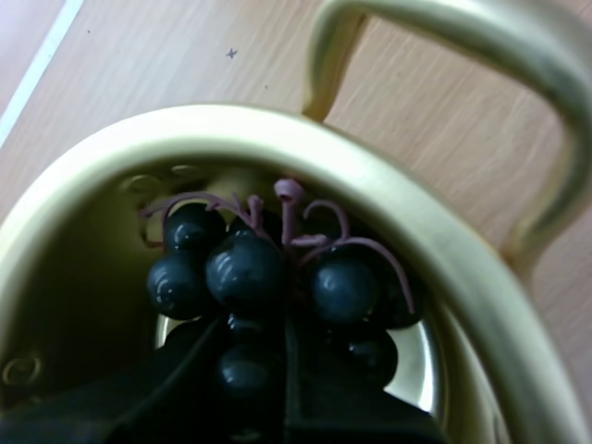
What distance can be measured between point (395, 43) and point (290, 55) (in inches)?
1.68

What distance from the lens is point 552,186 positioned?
117 millimetres

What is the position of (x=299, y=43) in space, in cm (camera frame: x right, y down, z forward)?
(0.0, -7.6, 14.9)

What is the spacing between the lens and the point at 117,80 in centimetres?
18.2

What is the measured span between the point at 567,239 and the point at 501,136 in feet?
0.130

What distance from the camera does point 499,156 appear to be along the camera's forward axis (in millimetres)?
122

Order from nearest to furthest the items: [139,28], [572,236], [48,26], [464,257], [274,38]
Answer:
[464,257]
[572,236]
[274,38]
[139,28]
[48,26]

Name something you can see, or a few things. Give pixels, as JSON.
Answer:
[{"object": "grapes", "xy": [245, 269]}]

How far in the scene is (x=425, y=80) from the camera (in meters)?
0.131

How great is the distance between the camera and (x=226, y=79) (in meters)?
0.160

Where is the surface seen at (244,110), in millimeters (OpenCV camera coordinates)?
(-11, -24, 74)

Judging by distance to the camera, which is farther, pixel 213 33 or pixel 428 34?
pixel 213 33

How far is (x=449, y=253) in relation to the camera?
59 millimetres

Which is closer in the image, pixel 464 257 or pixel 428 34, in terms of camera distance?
pixel 464 257

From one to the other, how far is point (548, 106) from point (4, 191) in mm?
273

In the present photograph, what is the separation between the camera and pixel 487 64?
0.124 meters

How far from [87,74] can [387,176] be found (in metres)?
0.194

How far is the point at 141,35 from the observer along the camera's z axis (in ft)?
0.582
